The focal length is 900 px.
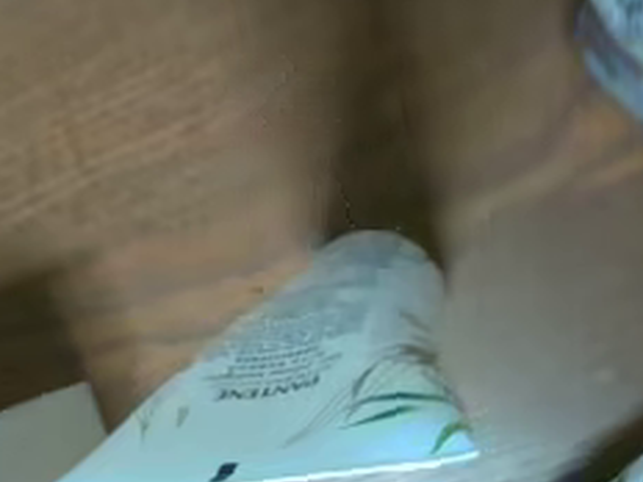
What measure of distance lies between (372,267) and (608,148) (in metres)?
0.097

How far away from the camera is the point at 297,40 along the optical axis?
1.123 feet

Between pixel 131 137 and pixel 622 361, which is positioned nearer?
pixel 622 361

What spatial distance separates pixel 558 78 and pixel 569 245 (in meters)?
0.059

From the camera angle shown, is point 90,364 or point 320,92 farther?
point 90,364

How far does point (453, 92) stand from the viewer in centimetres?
33.4

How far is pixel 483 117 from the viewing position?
333 millimetres

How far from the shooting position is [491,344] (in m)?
0.340

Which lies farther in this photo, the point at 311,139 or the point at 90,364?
the point at 90,364

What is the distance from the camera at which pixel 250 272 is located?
0.355m

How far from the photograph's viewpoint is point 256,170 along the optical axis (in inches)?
13.79

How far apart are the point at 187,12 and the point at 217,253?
0.097 meters

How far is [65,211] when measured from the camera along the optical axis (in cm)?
36.7

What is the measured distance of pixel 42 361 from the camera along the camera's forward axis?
37.6 cm

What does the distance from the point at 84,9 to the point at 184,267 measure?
114mm

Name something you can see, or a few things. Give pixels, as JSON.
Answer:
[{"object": "white tube", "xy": [275, 389]}]

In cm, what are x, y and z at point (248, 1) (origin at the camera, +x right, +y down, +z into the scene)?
(-2.9, -9.3, 34.5)

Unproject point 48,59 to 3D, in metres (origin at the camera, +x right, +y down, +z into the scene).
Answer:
(-0.114, -0.076, 0.363)
